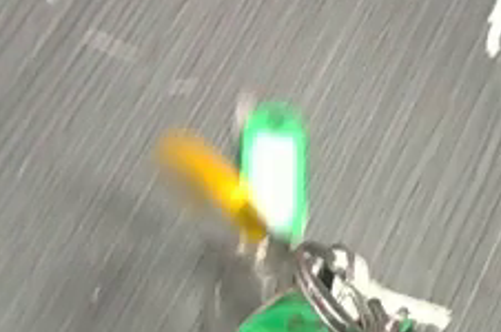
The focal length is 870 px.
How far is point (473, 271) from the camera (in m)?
0.313
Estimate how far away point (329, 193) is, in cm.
30.1
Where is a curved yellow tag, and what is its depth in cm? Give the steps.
Location: (187, 156)
Edge pixels: (165, 135), (268, 230)
Size in pixels = sqrt((268 - 165)^2 + (230 - 135)^2) = 140 px
True size: about 4.6 cm
Distance from the camera = focal length * true size / size in pixels = 870 * 4.6 / 140 = 28.6 cm
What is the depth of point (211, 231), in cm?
28.4
